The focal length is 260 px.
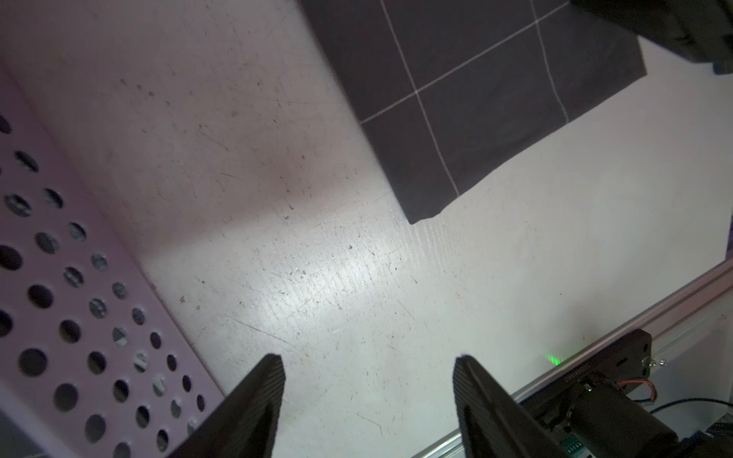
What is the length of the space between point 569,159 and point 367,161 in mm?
161

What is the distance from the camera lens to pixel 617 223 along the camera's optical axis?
230mm

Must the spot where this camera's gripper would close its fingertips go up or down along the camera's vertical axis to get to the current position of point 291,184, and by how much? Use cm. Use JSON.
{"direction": "up", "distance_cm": 7.3}

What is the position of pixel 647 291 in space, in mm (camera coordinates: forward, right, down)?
(271, 298, 66)

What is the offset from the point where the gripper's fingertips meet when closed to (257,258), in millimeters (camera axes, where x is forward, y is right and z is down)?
(59, -66, -32)

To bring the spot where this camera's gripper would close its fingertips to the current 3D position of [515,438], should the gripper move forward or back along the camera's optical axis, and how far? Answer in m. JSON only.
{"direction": "back", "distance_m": 0.036}

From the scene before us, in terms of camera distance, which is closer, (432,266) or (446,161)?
(446,161)

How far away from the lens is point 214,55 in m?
0.124

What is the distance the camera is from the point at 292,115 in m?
0.139

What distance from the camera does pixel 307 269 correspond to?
164 mm

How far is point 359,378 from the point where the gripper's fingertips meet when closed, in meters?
0.118

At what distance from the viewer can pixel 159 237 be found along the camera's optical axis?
0.451 feet

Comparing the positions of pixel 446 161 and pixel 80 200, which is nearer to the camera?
pixel 80 200

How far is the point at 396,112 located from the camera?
15.0cm

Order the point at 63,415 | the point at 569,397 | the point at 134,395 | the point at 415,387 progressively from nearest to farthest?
the point at 63,415
the point at 134,395
the point at 415,387
the point at 569,397

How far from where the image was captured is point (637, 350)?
0.274 m

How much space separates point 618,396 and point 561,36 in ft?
0.982

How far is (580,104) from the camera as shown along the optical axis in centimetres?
18.4

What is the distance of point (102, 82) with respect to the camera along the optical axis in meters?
0.116

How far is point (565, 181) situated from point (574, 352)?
0.176 meters

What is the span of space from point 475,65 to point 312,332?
0.190 metres

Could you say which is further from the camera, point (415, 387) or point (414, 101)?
point (415, 387)

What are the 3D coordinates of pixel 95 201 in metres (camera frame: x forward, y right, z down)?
(0.126, -0.133, -0.011)

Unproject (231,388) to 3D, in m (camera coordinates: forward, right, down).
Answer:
(0.170, -0.090, 0.101)

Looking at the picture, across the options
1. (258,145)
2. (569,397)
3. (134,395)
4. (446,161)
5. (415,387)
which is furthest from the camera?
(569,397)

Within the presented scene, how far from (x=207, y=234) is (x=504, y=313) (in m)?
0.232

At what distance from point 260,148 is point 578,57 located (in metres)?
0.212
